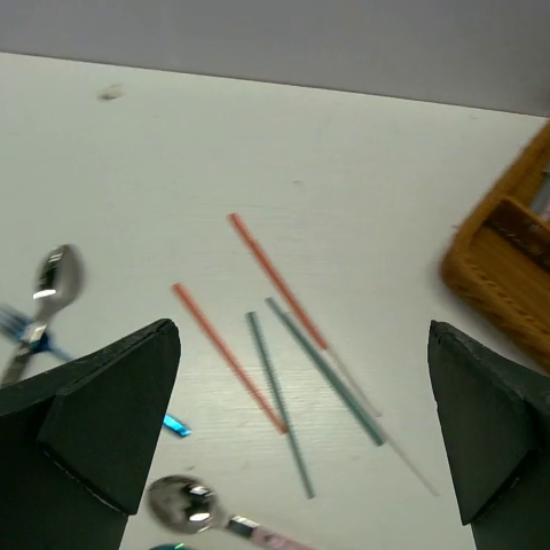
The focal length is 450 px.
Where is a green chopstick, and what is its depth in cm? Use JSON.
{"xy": [361, 415], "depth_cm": 45.2}
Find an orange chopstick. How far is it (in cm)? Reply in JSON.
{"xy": [180, 291], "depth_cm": 47.3}
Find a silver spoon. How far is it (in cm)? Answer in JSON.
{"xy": [185, 504], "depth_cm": 38.8}
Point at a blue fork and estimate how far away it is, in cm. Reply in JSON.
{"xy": [7, 320], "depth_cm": 42.9}
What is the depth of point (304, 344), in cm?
47.3
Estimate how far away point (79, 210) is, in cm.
49.3
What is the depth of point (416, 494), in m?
0.43
